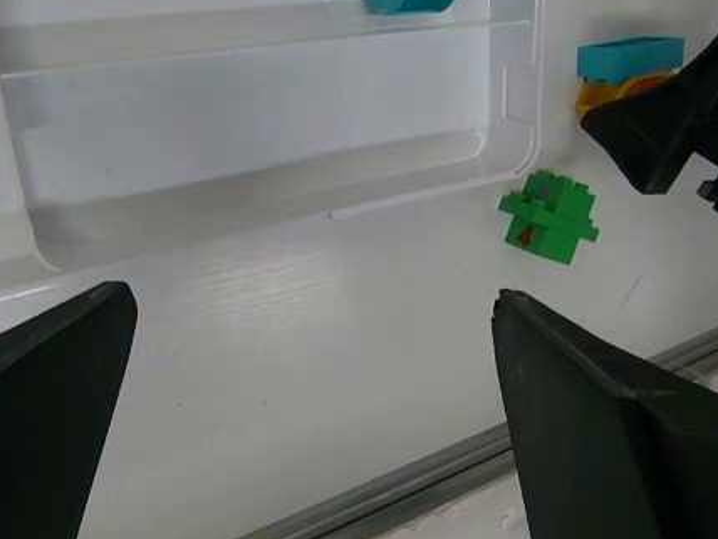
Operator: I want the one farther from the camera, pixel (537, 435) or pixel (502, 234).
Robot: That would be pixel (502, 234).
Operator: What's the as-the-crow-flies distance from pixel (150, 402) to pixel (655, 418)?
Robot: approx 30.5 cm
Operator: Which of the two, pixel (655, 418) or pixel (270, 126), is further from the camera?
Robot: Pixel (270, 126), it's more distant.
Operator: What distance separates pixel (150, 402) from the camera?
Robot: I'd estimate 34.3 cm.
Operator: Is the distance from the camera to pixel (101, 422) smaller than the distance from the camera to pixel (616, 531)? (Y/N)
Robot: N
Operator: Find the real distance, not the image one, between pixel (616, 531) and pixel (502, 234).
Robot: The distance is about 36.0 cm.
